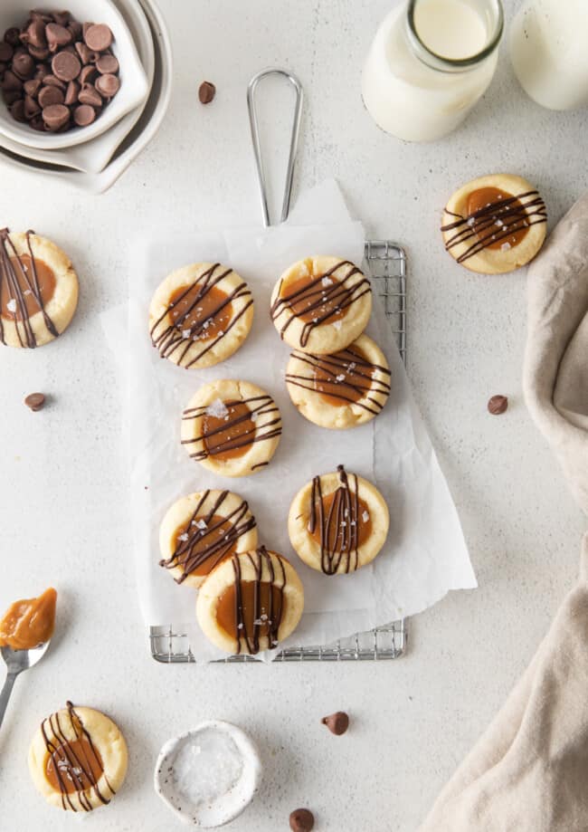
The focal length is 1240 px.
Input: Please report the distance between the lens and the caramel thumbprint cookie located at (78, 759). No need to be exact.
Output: 0.60 metres
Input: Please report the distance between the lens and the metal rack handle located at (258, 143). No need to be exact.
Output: 0.61 metres
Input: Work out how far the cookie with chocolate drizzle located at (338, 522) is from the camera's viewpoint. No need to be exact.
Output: 0.59 metres
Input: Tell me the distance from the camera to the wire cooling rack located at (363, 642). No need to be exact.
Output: 0.61 metres
